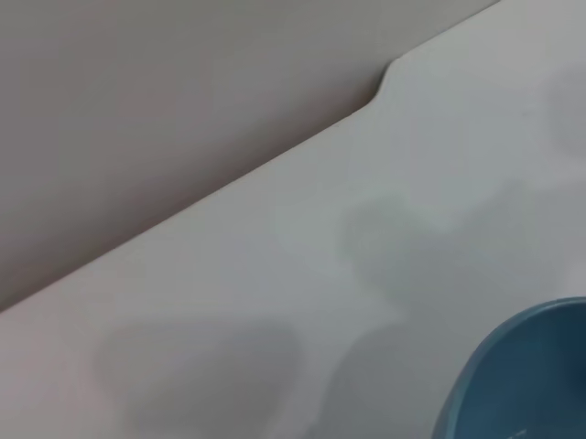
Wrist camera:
farther from camera (pixel (33, 301) vs pixel (581, 189)): Pixel (581, 189)
sensor-to-pixel (165, 143) distance: 33.1 cm
pixel (567, 58) observed depth: 44.9 cm
